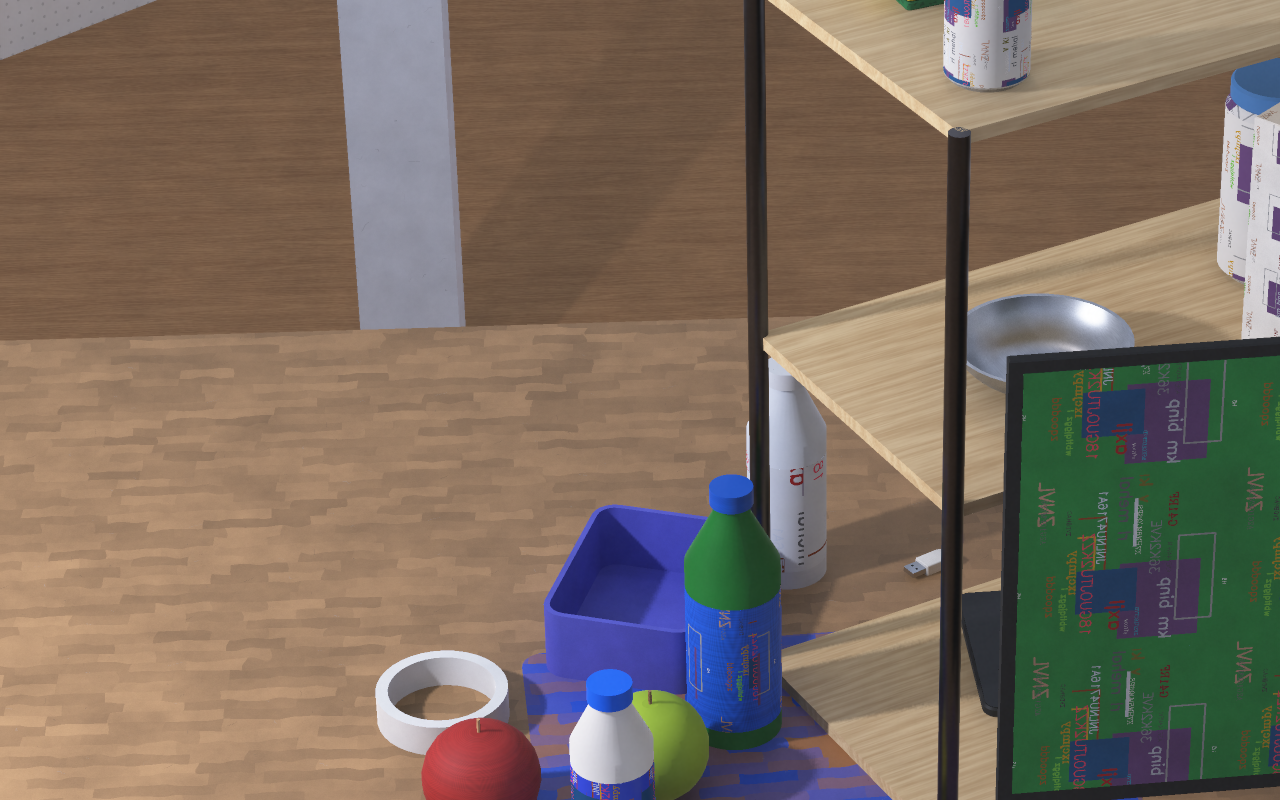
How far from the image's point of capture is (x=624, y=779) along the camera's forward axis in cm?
262.2

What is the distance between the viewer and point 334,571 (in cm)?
300.6

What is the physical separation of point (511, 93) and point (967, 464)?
98.14 inches

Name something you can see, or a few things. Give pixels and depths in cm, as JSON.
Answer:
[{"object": "bin", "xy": [623, 599], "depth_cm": 295.9}]

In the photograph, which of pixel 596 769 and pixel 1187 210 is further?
pixel 1187 210

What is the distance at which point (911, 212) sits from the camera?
473.5 centimetres

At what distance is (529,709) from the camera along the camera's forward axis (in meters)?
2.849

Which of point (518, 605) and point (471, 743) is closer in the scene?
point (471, 743)

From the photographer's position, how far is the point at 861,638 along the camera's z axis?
9.506 ft

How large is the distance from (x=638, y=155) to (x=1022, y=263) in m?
2.085

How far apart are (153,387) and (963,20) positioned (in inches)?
40.18

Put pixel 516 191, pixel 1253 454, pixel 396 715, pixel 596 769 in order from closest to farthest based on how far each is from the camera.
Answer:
1. pixel 1253 454
2. pixel 596 769
3. pixel 396 715
4. pixel 516 191

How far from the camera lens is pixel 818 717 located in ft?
9.260

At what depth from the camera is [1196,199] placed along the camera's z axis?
4744 mm

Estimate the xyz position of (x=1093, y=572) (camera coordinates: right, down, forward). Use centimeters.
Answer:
(27.9, 10.6, 248.8)

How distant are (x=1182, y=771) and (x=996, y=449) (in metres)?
0.238

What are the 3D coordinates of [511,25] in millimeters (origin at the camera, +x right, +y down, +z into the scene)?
(-165, -481, 5187)

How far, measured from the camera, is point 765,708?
9.162ft
